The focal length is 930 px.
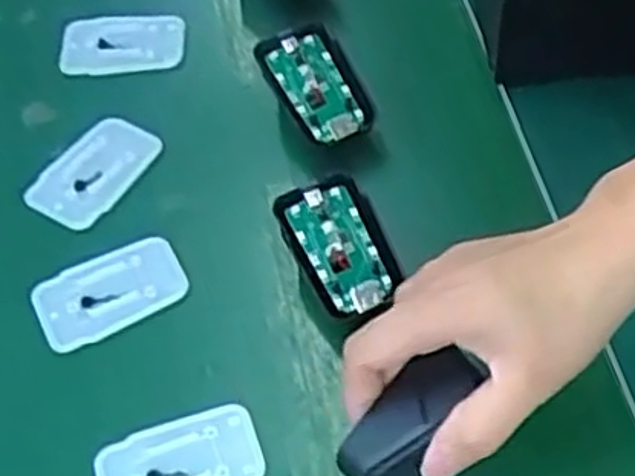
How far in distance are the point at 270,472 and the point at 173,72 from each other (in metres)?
0.255

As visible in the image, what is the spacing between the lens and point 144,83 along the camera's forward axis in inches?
22.22

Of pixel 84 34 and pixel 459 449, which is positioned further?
pixel 84 34

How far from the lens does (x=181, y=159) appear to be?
0.531 meters

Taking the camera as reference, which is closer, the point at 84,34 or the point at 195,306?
the point at 195,306

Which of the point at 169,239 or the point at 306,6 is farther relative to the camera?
the point at 306,6

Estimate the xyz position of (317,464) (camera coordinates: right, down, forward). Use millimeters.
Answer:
(0, 102, 421)

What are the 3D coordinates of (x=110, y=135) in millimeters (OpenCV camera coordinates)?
(-110, -55, 537)

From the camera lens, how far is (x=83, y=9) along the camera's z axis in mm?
597

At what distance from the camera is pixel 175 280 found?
0.481 metres

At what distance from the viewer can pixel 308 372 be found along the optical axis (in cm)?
44.8

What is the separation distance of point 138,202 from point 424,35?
0.767 ft

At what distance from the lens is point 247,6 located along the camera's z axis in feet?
2.020

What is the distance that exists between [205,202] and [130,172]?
4.7 centimetres

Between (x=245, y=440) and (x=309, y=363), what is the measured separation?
0.156ft

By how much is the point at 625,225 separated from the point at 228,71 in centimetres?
30.3

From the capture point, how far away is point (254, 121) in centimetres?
54.6

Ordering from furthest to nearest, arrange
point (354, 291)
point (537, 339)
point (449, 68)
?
1. point (449, 68)
2. point (354, 291)
3. point (537, 339)

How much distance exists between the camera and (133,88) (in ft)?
1.842

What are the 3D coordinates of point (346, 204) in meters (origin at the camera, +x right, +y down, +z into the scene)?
(0.015, -0.016, 0.459)

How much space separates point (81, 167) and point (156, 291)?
0.301 ft

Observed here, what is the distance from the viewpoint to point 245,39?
59.5cm

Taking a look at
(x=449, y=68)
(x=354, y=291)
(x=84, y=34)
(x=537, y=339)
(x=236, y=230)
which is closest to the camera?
(x=537, y=339)
